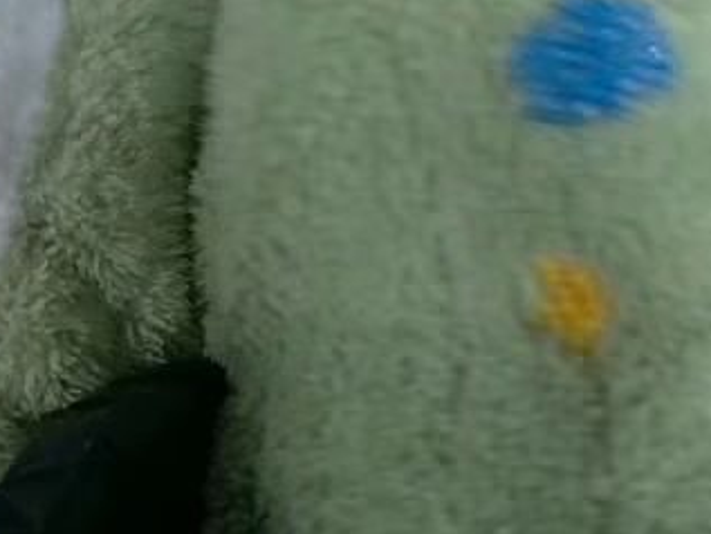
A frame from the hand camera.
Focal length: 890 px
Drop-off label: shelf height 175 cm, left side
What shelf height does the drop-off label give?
175 cm
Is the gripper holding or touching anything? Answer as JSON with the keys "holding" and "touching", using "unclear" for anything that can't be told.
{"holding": "unclear", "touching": "fuzzy green material, it appears"}
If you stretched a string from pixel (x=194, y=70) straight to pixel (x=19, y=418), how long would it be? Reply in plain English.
0.042 metres or so.
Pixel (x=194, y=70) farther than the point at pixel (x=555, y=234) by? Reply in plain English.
It's 0.032 metres farther away.
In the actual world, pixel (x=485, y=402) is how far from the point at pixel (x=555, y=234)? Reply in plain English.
Approximately 0.014 metres.
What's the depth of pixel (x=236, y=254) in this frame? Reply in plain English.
About 0.088 metres.
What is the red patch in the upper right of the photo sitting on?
The patch in the upper right is blue, not red, and it is on a fuzzy green surface.
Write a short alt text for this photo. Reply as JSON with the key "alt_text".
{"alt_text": "Close-up of fuzzy pale green material with a blue patch and a small yellow-orange patch, and a dark shape in the lower left corner"}
